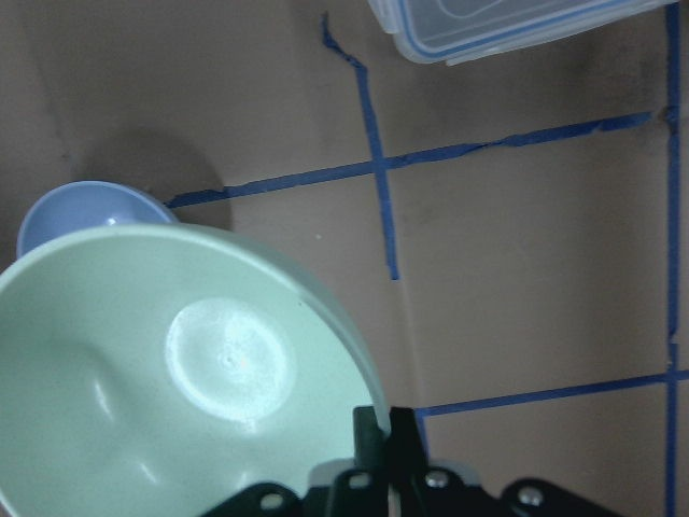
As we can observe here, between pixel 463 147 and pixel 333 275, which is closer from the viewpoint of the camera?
pixel 463 147

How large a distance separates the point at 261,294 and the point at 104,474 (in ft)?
0.290

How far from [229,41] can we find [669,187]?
374 millimetres

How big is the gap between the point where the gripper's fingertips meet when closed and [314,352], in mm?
45

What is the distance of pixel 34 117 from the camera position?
0.404 meters

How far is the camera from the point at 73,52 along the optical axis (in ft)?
1.275

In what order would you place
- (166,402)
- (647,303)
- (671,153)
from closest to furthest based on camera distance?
(166,402)
(671,153)
(647,303)

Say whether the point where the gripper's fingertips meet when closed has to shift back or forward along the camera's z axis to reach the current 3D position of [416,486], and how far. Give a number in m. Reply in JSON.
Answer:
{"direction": "back", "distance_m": 0.047}

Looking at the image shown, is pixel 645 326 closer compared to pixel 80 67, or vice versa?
pixel 80 67

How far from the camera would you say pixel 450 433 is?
1.583ft

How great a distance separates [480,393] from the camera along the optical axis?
18.47 inches

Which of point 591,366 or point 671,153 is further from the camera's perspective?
point 591,366

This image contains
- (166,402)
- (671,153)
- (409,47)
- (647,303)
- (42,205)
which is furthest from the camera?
(647,303)

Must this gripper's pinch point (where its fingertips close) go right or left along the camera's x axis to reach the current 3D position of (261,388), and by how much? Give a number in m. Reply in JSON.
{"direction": "left", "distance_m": 0.049}

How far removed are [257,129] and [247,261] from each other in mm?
278

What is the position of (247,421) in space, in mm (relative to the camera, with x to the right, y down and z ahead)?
(-44, 71, 211)

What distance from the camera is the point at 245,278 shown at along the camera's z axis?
183 mm

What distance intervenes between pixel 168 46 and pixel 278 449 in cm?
32.2

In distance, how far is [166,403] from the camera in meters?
0.205

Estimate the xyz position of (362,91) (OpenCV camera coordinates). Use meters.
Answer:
(0.009, -0.129, 0.393)

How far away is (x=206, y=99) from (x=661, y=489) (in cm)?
56.9

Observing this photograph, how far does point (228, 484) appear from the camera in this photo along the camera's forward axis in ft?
0.668

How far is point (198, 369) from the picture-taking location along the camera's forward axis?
0.681ft

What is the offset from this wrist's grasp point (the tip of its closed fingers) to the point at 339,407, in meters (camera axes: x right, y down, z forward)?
(-0.015, -0.003, 0.027)

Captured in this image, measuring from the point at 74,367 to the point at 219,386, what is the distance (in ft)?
0.182

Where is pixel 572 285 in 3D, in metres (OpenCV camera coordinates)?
(0.193, 0.027, 0.435)

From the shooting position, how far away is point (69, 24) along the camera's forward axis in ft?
1.255
